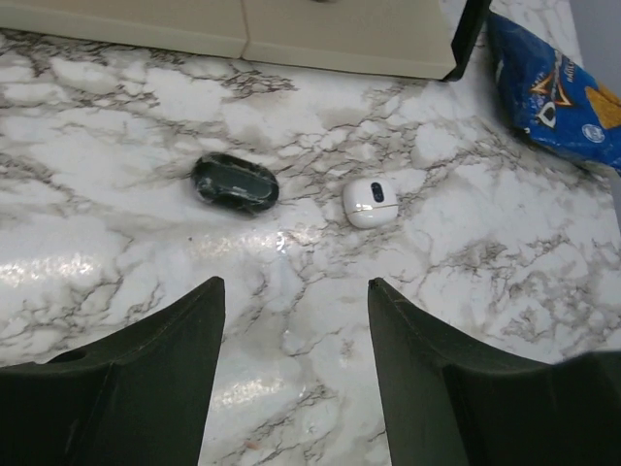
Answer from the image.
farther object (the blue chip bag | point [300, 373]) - the blue chip bag
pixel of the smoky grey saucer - smoky grey saucer not found
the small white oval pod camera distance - 33.9 centimetres
